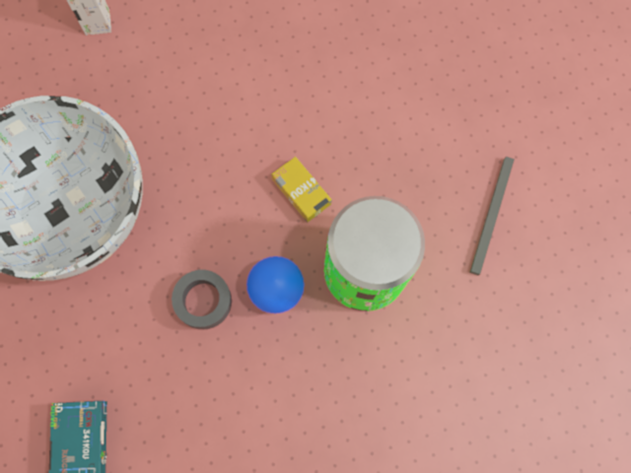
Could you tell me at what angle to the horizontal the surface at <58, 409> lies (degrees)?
0
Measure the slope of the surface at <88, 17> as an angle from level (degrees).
90
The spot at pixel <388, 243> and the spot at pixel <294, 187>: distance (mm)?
141
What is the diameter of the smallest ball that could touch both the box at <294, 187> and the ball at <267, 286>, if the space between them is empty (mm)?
44
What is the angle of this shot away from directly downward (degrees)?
15
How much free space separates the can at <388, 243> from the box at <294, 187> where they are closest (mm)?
30
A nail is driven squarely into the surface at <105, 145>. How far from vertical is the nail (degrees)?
56
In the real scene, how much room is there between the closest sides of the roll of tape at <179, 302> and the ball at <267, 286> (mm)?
16
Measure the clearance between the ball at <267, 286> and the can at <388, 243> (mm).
20
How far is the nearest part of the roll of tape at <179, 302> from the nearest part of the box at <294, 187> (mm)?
92
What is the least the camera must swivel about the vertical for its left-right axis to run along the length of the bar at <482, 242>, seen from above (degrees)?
71
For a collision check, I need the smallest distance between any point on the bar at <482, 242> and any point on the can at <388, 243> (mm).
57
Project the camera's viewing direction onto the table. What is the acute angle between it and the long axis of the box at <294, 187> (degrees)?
42
